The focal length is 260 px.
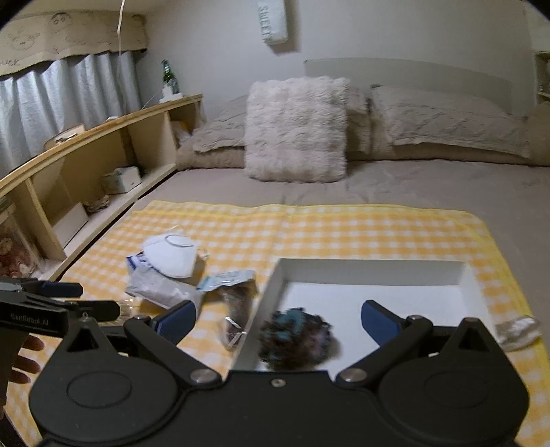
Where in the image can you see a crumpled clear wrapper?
(517, 329)

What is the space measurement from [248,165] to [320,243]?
0.472 meters

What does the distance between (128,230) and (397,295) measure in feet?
2.243

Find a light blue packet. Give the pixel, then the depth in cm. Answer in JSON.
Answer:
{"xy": [227, 278], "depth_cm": 44.1}

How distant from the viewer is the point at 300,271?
41.8 centimetres

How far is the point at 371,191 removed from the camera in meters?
0.670

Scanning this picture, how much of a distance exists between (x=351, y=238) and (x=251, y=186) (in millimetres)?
423

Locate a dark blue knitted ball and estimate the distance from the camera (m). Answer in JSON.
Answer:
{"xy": [295, 339], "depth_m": 0.286}

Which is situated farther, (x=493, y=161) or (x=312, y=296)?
(x=493, y=161)

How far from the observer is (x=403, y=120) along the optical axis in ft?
2.567

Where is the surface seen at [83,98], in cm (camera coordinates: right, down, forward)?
(-88.1, -62.1, 74.3)

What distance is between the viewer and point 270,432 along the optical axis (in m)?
0.040

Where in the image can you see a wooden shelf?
(93,144)

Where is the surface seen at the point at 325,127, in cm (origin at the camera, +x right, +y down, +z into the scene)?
(13.2, -34.0, 71.9)

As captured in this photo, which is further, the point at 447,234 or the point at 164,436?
the point at 447,234

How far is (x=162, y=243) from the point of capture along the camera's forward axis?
1.565 ft

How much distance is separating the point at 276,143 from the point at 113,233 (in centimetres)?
57.2

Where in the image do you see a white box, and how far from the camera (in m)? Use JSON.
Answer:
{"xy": [374, 271], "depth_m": 0.384}

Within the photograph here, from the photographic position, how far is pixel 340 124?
28.61 inches

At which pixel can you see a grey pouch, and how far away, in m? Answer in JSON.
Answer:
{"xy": [156, 292], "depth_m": 0.390}

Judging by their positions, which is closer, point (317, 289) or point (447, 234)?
point (317, 289)

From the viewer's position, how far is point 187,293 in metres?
0.414

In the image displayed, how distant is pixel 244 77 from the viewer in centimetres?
109.2
